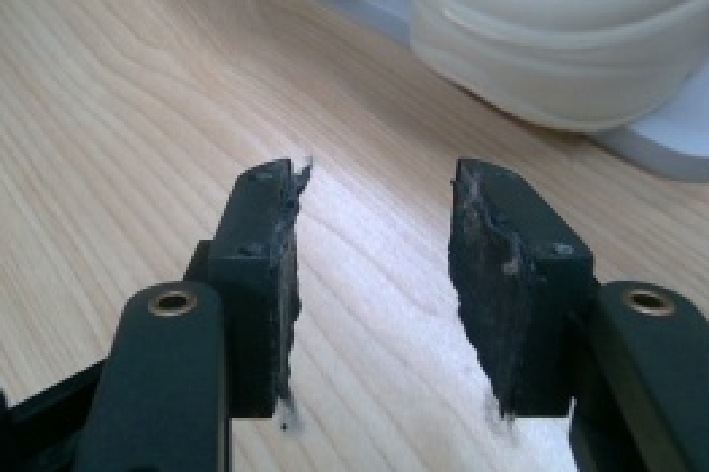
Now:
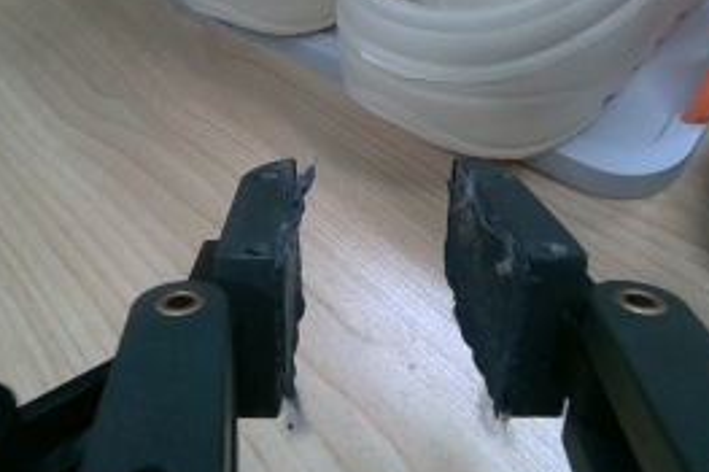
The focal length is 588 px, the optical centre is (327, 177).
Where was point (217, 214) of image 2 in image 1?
hidden
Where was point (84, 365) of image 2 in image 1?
hidden
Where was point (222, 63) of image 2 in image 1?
[273, 18]
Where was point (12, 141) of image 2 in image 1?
[52, 86]
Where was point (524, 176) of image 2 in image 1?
[592, 154]
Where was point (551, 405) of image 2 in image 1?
on the gripper
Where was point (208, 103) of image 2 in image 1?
[259, 59]
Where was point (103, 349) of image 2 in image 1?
hidden
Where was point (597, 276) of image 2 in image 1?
[668, 260]
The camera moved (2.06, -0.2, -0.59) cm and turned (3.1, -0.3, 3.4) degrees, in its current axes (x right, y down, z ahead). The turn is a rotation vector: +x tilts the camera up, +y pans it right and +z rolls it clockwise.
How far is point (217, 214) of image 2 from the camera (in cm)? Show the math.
Match in image 1: hidden, so can't triangulate
Estimated depth ~ 20.5 cm
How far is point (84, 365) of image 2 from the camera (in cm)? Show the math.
Match in image 1: hidden, so can't triangulate
Estimated depth ~ 18.0 cm
